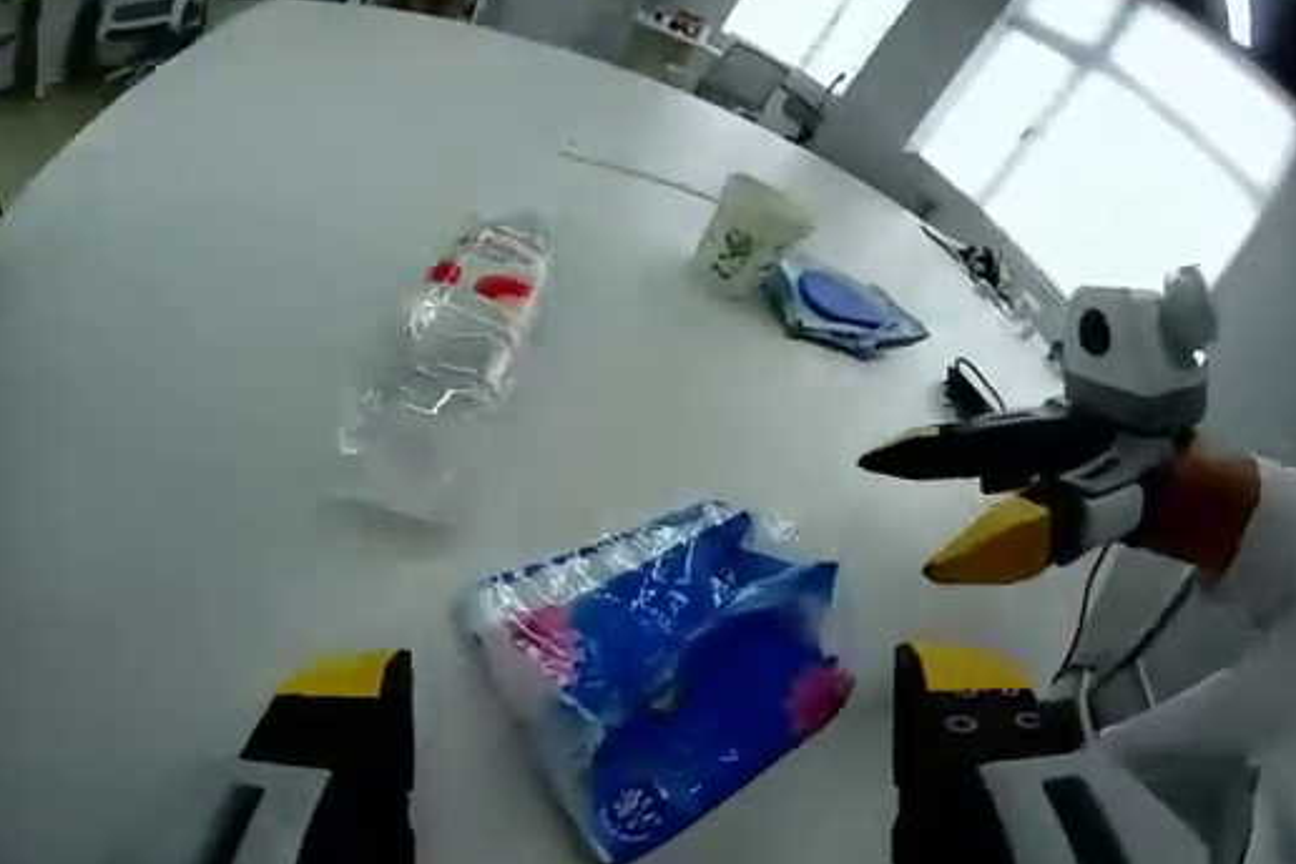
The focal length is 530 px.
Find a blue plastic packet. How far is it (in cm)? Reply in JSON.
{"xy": [659, 674], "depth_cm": 16.0}
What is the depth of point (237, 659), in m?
0.110
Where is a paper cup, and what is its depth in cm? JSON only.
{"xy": [752, 234], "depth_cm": 35.3}
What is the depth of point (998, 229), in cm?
206.3
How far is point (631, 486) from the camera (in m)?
0.233
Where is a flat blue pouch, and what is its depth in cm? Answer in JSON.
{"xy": [847, 305], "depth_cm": 47.1}
